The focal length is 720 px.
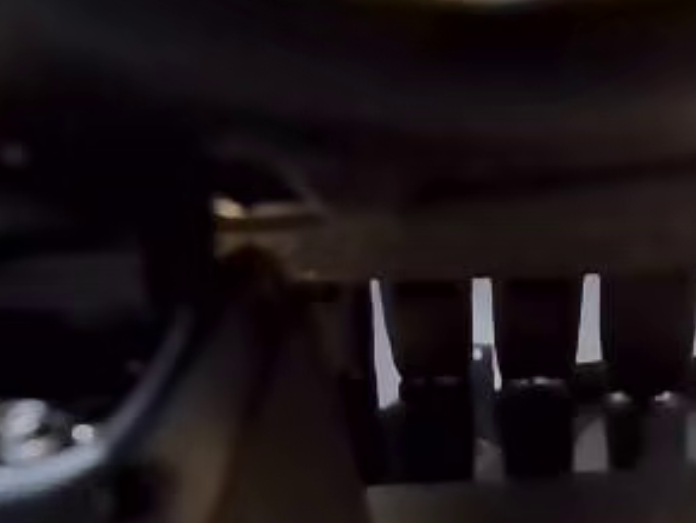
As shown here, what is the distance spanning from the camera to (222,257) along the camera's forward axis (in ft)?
0.224

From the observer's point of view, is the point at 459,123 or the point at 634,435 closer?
the point at 459,123

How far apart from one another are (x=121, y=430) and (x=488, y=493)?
4.08 inches

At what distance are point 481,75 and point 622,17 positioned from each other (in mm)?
13

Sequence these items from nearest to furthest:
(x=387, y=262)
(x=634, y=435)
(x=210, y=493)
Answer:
(x=210, y=493) < (x=387, y=262) < (x=634, y=435)

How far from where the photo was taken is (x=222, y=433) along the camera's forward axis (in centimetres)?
5.5

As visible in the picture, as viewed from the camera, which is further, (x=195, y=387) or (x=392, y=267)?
(x=392, y=267)

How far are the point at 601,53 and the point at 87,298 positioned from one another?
0.165 feet

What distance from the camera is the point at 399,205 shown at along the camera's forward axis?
6.6cm

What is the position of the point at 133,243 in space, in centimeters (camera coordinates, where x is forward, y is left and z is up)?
(7.0, 2.0, 0.1)

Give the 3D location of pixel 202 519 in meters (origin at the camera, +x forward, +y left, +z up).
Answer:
(0.051, 0.010, -0.018)

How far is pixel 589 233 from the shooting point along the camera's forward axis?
2.91 inches

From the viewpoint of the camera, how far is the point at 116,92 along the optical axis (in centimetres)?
6.7

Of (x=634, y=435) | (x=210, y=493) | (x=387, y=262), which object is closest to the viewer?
(x=210, y=493)

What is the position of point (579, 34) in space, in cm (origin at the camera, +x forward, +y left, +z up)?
(6.3, -1.9, 1.8)

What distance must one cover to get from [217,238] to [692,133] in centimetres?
4.3

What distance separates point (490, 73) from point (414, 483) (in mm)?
96

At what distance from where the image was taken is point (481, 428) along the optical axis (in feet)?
0.525

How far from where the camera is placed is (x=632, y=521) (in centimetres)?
14.0

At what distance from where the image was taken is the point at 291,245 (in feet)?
0.246

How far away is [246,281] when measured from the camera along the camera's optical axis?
0.216 feet

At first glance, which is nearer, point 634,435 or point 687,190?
point 687,190
